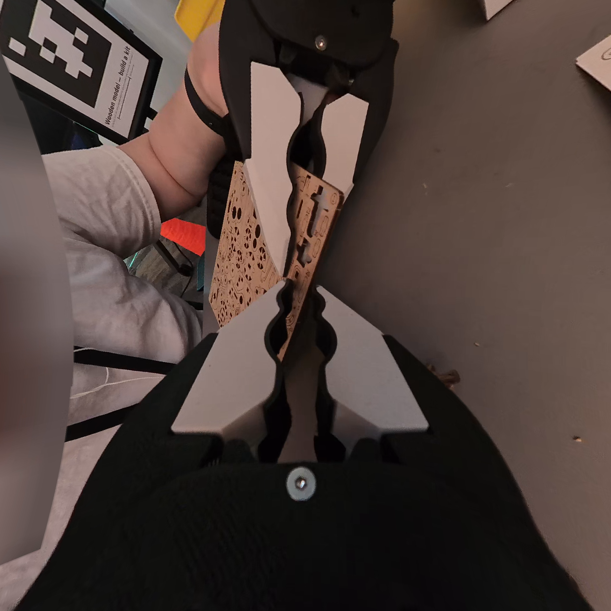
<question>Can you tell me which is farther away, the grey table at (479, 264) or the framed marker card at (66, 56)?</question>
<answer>the framed marker card</answer>
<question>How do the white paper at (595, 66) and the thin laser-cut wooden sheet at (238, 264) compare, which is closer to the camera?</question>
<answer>the white paper</answer>
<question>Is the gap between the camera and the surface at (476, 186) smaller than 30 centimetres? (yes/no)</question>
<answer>yes</answer>
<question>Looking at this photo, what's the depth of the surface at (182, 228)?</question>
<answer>175.3 centimetres</answer>
